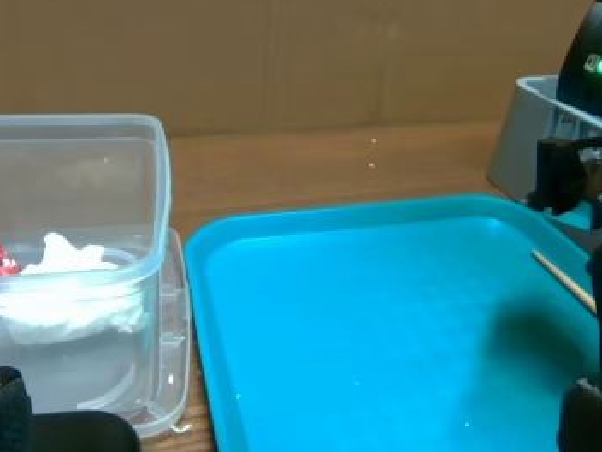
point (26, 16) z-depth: 511 millimeters
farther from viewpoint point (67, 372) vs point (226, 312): point (226, 312)
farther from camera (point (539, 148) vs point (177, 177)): point (177, 177)
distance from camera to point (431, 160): 608 millimeters
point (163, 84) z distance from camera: 581 millimeters
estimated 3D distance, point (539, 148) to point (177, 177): 331 millimeters
